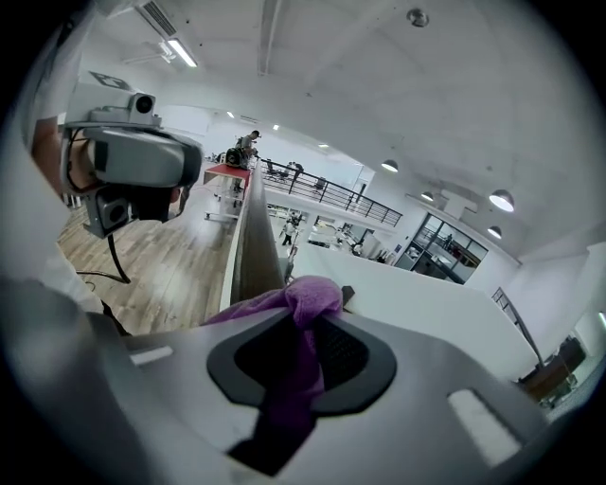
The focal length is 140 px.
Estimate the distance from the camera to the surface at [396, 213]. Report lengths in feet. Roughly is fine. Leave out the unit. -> 22
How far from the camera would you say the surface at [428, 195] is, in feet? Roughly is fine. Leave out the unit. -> 14
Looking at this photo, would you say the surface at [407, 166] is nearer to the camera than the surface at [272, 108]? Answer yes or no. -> No.
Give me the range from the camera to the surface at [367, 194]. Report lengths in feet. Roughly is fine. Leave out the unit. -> 19
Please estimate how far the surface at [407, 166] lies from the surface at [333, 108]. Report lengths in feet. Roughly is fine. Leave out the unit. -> 13
